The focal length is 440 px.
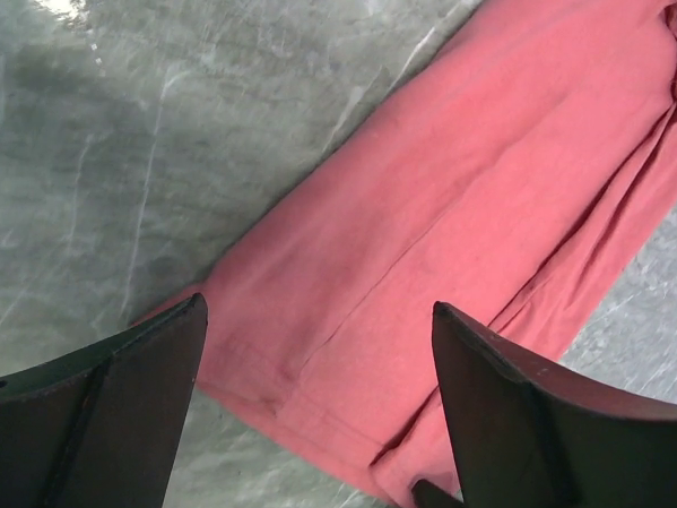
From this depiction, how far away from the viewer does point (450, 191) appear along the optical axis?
25.4 centimetres

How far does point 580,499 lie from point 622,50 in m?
0.326

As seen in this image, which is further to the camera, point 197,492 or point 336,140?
point 197,492

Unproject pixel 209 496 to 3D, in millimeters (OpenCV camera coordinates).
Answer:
(-71, 132, 239)

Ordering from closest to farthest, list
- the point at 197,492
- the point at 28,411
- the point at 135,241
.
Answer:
the point at 28,411, the point at 135,241, the point at 197,492

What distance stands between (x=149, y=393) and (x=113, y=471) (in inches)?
0.76

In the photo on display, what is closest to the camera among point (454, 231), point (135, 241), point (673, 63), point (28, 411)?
point (28, 411)

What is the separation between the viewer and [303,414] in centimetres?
25.4

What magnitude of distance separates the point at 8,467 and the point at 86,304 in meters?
0.122

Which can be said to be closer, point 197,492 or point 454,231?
point 197,492

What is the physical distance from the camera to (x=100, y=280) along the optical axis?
6.71 inches

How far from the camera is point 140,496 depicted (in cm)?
10.1

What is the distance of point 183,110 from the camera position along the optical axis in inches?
6.52

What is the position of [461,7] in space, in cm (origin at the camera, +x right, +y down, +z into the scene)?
(6.1, -12.1, 21.7)

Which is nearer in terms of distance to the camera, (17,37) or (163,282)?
(17,37)

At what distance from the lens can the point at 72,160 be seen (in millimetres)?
152

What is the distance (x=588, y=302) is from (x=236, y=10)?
0.357m

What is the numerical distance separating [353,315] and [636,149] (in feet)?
0.904

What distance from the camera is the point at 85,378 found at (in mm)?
80

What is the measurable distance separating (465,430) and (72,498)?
8.5cm

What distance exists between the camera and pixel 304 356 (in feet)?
0.787

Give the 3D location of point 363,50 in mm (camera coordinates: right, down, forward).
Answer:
(11, -91, 197)

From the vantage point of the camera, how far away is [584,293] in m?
0.371
